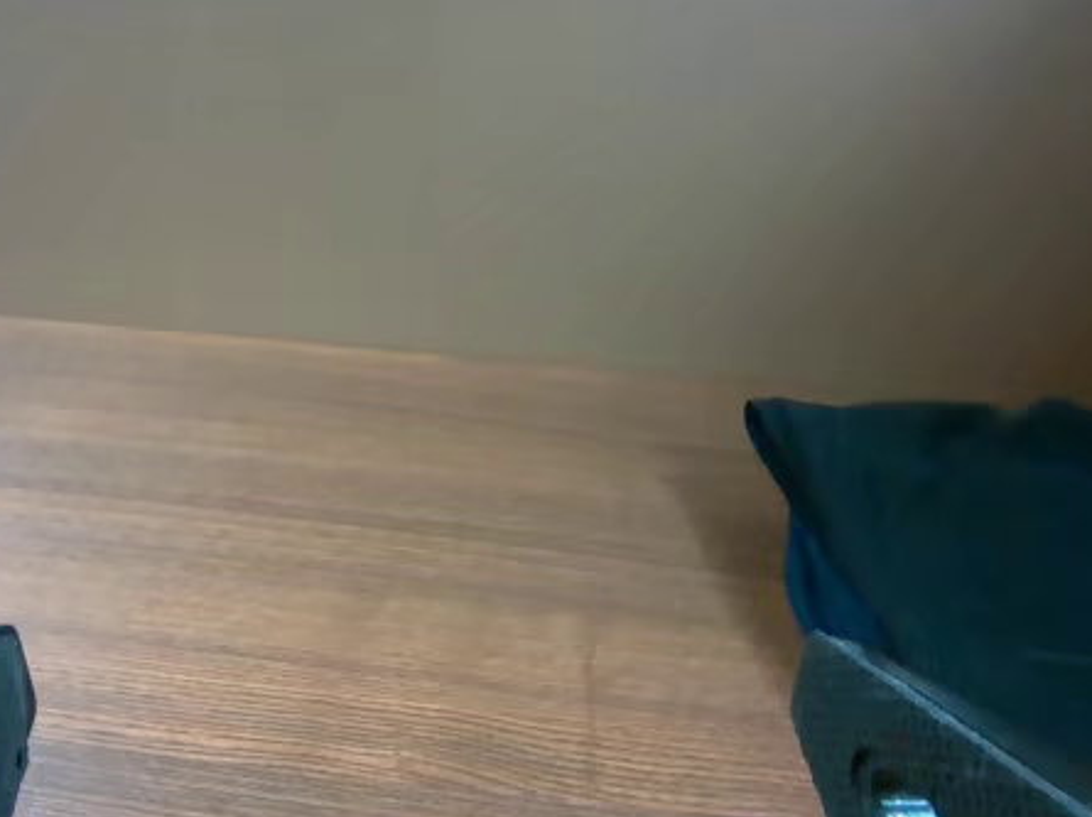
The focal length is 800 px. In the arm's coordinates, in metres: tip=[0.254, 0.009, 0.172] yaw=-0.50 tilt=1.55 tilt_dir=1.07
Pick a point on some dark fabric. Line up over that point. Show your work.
Dark fabric: pixel (1014, 528)
Spot straight below the gripper: below the picture
Gap right in the picture ≈ 0.276 m
Gap up in the picture ≈ 0.226 m
Picture right, in the arm's axes = (cos(yaw), sin(yaw)) = (cos(-0.50), sin(-0.50)) = (0.878, -0.479)
Picture up, in the arm's axes = (-sin(yaw), cos(yaw)) = (0.479, 0.878)
Move = gap right * picture right + gap up * picture up = 0.276 * (0.878, -0.479) + 0.226 * (0.479, 0.878) = (0.351, 0.066) m
New position = tip + move = (0.254, 0.009) + (0.351, 0.066) = (0.605, 0.075) m
Length of the move = sqrt(0.351^2 + 0.066^2) = 0.357 m
Already lined up (within 0.02 m)? 0.357 >= 0.02, so no
